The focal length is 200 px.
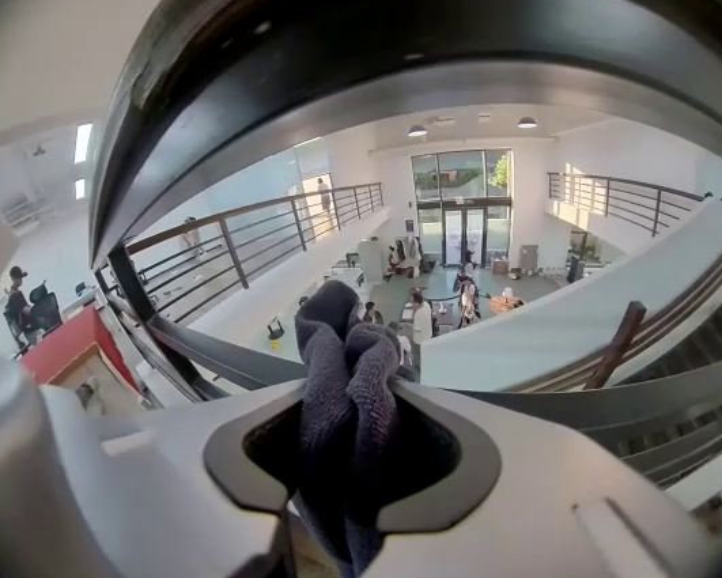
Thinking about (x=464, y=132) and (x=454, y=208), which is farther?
(x=454, y=208)

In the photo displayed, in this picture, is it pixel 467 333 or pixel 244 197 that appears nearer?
pixel 467 333

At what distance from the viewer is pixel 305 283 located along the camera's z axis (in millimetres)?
2820

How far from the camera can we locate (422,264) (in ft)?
24.974

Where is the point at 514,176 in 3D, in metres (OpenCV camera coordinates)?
(4.939, -3.597, 5.159)

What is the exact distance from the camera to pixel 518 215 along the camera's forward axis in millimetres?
5680

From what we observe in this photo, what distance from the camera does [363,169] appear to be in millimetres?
5789

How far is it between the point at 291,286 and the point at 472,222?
671.8 centimetres

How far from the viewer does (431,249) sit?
24.649 feet

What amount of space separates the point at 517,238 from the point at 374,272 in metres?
5.416

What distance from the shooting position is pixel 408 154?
19.828ft

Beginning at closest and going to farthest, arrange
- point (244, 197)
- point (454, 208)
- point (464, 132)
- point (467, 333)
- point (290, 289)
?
point (467, 333) → point (290, 289) → point (464, 132) → point (244, 197) → point (454, 208)

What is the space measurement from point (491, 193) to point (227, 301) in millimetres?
7785

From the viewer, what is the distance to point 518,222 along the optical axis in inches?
227.51

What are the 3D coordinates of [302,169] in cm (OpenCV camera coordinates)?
(-142.0, -291.8, 445.4)

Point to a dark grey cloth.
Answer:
(348, 392)

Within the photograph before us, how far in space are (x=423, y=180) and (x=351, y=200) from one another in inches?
120.62

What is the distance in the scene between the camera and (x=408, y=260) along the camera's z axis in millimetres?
7597
